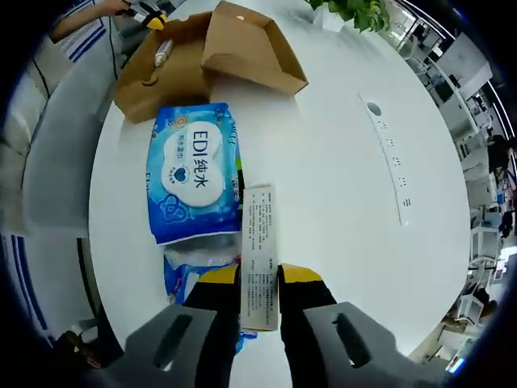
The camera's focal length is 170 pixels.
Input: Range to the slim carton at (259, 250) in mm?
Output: Looks like 118 mm.
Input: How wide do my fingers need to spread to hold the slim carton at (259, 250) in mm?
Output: Just about 26 mm.
